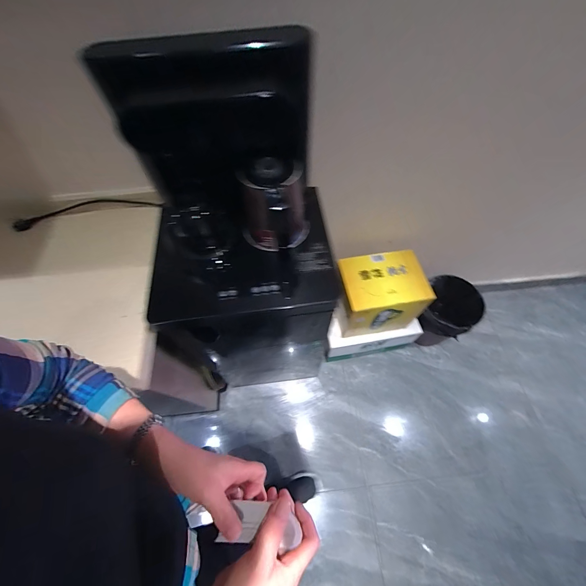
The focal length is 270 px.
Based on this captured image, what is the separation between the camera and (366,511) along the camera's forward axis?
3.458ft

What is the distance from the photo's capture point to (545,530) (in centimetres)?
101.4

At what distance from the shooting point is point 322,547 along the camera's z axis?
101.5 centimetres

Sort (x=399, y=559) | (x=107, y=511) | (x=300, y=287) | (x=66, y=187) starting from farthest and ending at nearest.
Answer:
(x=399, y=559) → (x=66, y=187) → (x=300, y=287) → (x=107, y=511)

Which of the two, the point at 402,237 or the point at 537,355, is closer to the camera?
the point at 402,237

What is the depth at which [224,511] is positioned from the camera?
0.282 metres

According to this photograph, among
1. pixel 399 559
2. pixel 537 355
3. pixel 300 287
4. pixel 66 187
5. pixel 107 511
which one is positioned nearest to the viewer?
pixel 107 511

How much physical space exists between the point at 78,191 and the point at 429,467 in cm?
154.7

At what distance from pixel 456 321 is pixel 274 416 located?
908 mm

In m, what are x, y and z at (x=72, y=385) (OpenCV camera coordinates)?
(-0.272, 0.114, 0.335)

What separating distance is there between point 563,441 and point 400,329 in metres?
0.820

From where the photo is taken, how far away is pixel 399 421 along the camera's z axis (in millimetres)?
1194

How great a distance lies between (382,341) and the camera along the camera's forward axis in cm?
115.6

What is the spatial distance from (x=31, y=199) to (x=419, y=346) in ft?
5.066

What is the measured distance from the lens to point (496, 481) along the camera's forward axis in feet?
3.556

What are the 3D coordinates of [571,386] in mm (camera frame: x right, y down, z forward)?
(1288, 431, 1252)

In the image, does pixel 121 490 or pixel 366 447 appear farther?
pixel 366 447

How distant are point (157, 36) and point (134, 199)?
39.6 cm

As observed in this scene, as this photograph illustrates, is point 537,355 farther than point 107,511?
Yes

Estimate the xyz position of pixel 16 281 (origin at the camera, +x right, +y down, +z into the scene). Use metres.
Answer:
(-0.652, -0.028, 0.639)

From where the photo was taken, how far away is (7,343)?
293 millimetres

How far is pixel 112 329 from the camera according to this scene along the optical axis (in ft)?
1.899

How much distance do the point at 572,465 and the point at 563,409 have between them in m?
0.220
